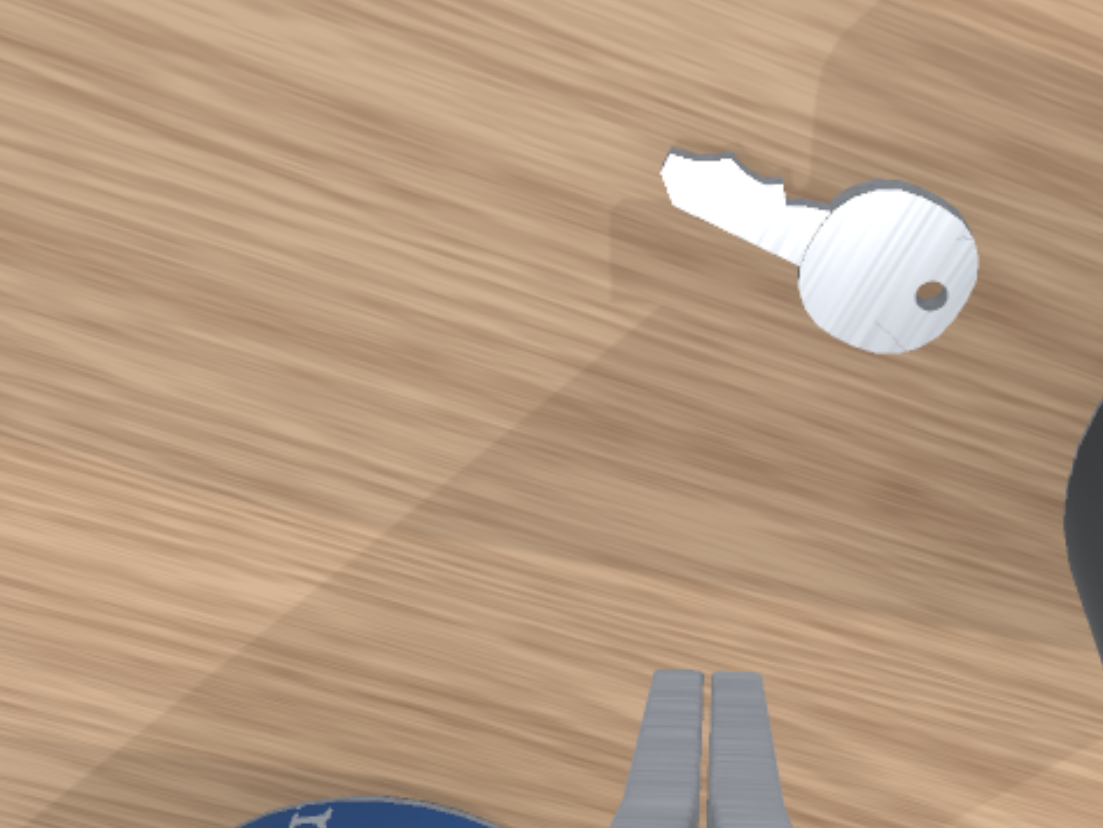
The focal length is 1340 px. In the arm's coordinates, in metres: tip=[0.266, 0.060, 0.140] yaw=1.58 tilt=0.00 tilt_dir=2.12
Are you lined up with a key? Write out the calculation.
Key: pixel (842, 246)
Spot straight below the gripper: (712, 509)
Offset right in the picture ≈ 0.015 m
Offset up in the picture ≈ 0.041 m
Picture right, in the arm's axes = (cos(yaw), sin(yaw)) = (cos(1.58), sin(1.58)) = (-0.009, 1.000)
Picture up, in the arm's axes = (-sin(yaw), cos(yaw)) = (-1.000, -0.009)
Move = offset right * picture right + offset up * picture up = 0.015 * (-0.009, 1.000) + 0.041 * (-1.000, -0.009) = (-0.041, 0.015) m
Goal = tip + move = (0.266, 0.060) + (-0.041, 0.015) = (0.225, 0.075) m
Distance to move = sqrt((-0.041)^2 + 0.015^2) = 0.044 m
Lined up (within 0.02 m)? 0.044 >= 0.02, so no
